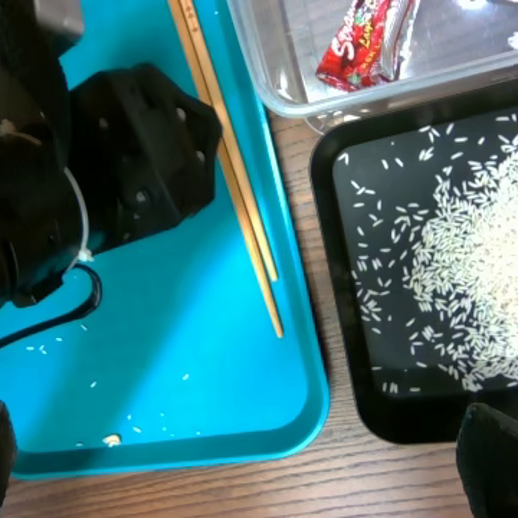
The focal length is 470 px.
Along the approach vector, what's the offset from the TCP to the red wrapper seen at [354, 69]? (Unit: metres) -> 0.212 metres.
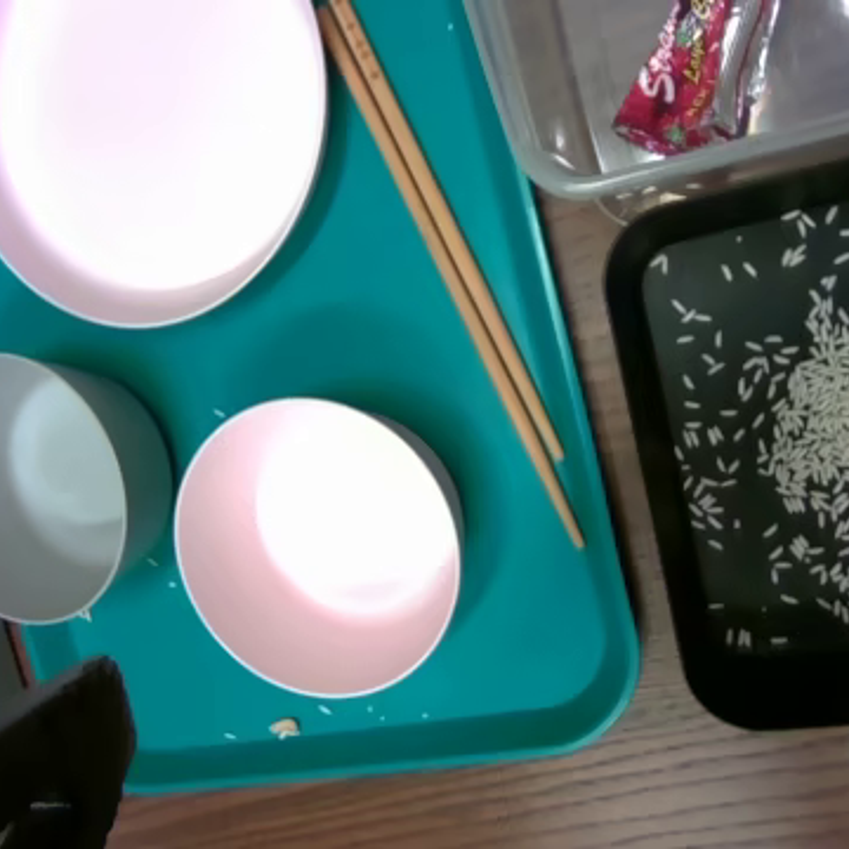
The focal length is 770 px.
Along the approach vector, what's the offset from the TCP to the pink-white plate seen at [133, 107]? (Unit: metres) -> 0.287 metres.
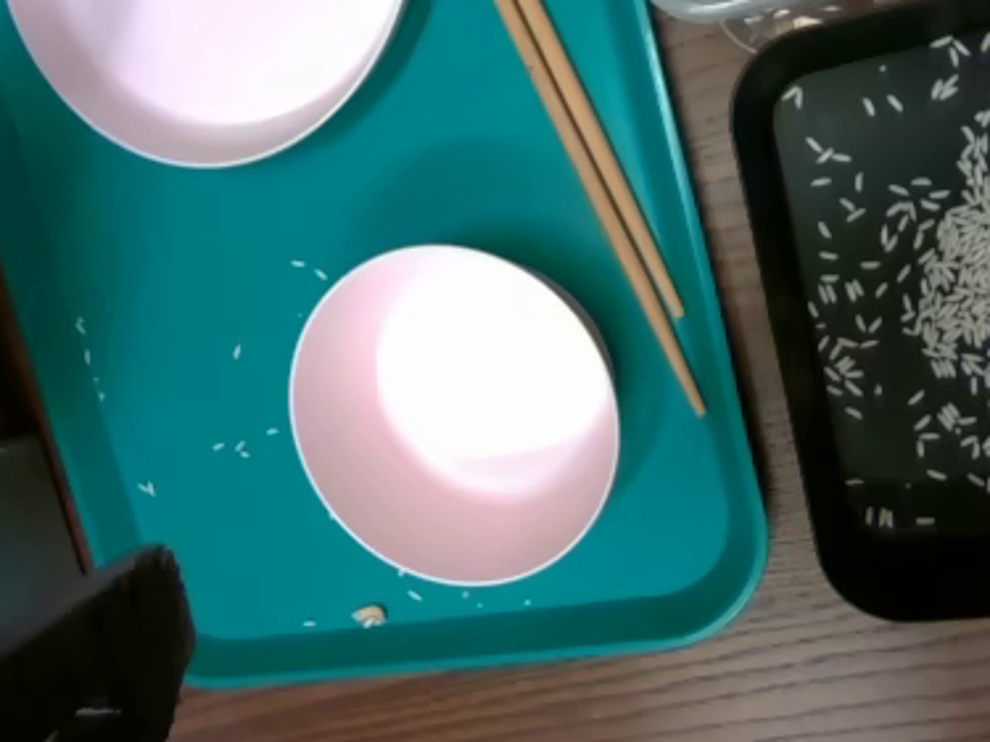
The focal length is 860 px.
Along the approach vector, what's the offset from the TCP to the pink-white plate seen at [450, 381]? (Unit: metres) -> 0.216 metres.
